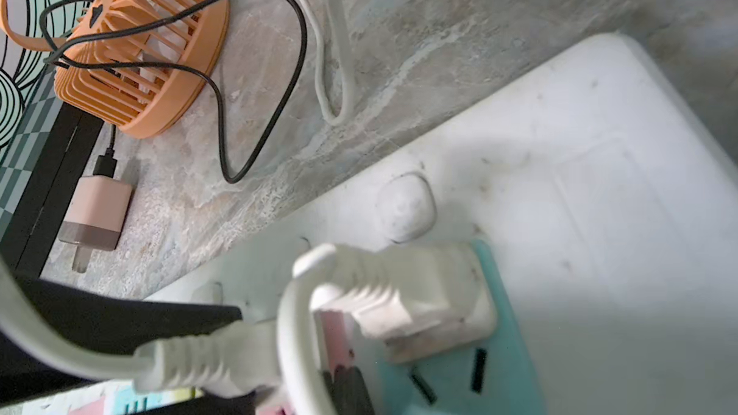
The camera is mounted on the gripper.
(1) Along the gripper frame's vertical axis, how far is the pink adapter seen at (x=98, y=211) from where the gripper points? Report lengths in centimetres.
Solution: 7.7 centimetres down
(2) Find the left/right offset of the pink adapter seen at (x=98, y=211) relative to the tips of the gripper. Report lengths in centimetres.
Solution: 16.4 centimetres left
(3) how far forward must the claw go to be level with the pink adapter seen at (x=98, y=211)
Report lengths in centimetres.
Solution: 18.1 centimetres
